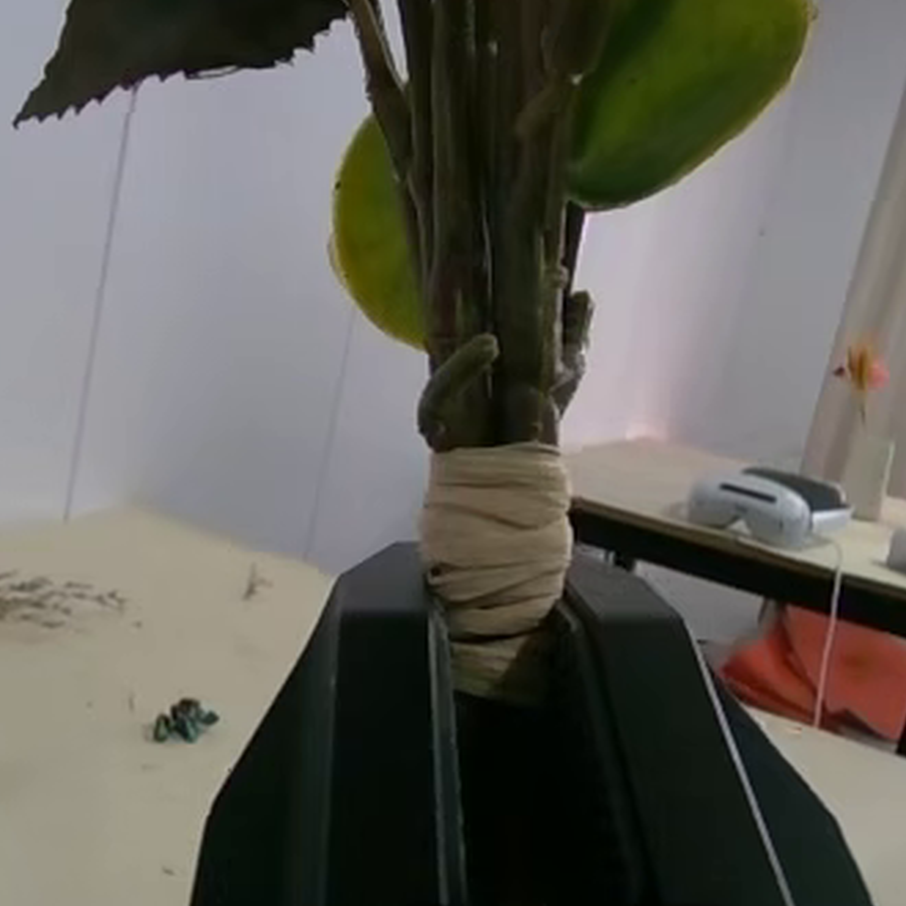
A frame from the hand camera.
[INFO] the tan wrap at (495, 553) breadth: 1.1 centimetres.
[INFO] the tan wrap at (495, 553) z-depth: 8.2 centimetres.
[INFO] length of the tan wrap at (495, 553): 1.8 centimetres.
